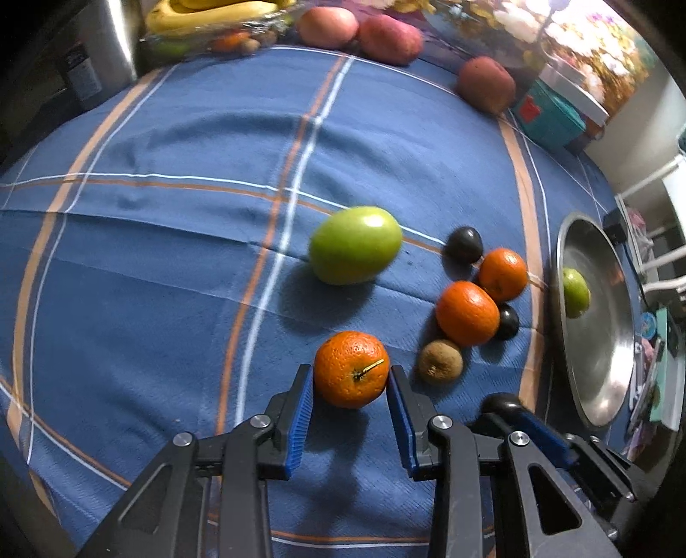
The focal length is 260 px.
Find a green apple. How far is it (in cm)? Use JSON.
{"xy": [356, 243], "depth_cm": 12.3}
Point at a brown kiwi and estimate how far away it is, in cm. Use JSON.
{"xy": [439, 365], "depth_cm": 13.4}
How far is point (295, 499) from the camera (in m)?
0.118
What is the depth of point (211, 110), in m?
0.153
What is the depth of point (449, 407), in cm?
14.9
